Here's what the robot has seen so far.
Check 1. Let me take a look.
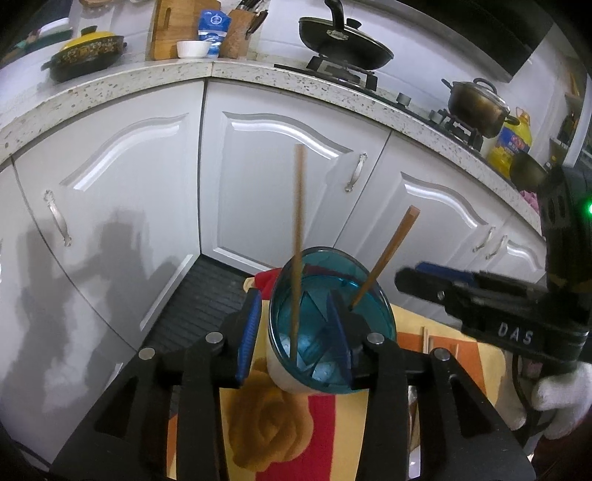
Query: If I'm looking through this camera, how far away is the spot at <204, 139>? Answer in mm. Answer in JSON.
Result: {"result_mm": 537}
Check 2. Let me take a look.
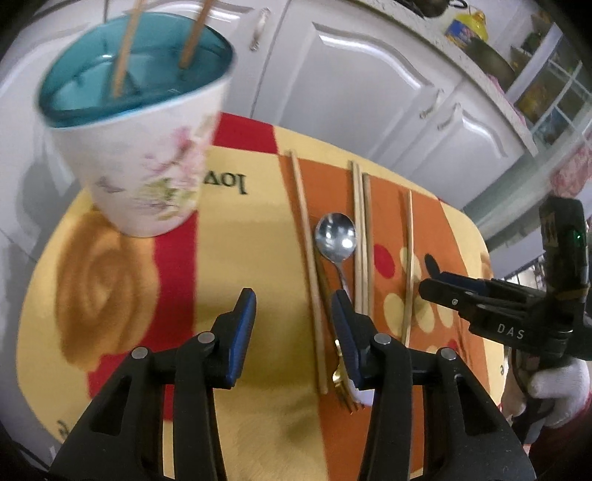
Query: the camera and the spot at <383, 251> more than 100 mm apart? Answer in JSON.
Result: {"result": true}
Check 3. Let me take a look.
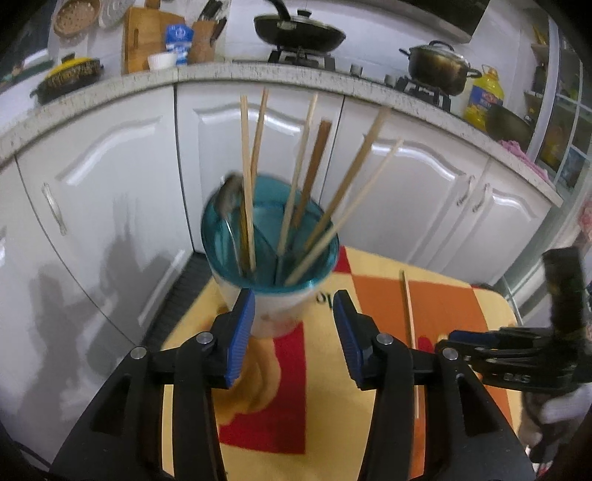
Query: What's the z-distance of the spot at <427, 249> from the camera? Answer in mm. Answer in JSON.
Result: {"result_mm": 679}
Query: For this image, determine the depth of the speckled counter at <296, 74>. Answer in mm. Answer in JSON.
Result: {"result_mm": 398}
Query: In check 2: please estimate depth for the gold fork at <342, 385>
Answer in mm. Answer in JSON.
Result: {"result_mm": 141}
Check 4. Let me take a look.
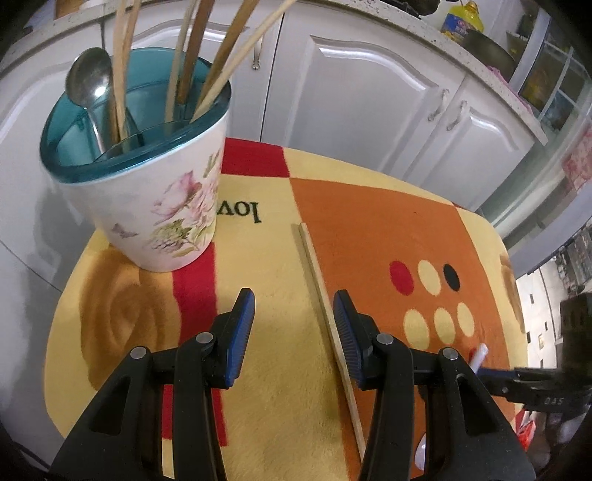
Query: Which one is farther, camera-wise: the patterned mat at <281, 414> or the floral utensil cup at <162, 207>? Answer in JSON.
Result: {"result": "patterned mat"}
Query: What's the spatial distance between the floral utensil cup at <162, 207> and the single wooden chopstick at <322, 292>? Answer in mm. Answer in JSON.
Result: {"result_mm": 131}
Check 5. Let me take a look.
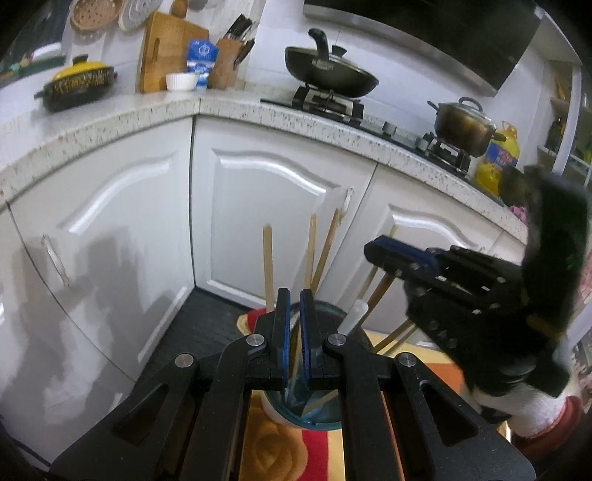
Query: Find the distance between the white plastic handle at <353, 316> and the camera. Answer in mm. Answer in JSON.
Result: {"result_mm": 200}
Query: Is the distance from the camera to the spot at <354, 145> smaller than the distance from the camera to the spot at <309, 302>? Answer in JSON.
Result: {"result": false}
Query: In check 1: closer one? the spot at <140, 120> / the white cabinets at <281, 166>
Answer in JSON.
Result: {"result": "spot at <140, 120>"}
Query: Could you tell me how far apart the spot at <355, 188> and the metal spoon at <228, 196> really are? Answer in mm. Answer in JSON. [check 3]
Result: {"result_mm": 470}
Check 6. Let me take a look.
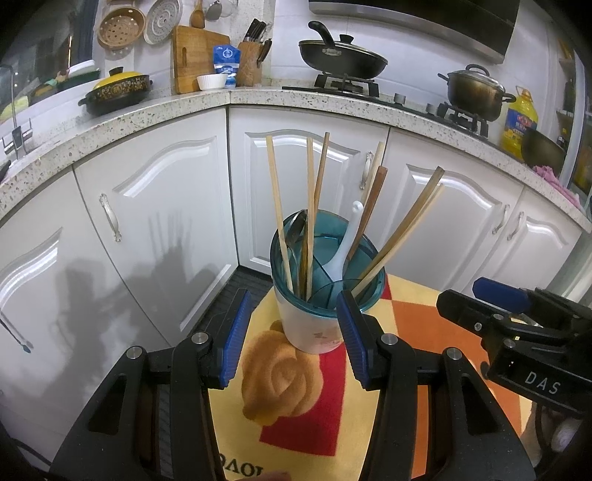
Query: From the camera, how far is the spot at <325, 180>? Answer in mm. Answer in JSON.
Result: {"result_mm": 610}
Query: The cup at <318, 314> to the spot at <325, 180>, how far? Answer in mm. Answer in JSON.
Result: {"result_mm": 487}
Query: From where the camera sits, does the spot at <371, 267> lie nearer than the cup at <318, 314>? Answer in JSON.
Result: {"result": false}
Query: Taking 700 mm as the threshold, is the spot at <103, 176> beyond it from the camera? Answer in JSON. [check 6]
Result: {"result": false}
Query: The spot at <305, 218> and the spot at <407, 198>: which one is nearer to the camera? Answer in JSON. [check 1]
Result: {"result": "spot at <407, 198>"}
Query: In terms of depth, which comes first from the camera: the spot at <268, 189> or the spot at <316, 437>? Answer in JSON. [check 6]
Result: {"result": "spot at <316, 437>"}
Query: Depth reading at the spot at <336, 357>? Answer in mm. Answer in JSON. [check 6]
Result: {"result_mm": 263}
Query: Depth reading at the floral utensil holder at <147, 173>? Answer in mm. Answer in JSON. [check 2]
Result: {"result_mm": 93}
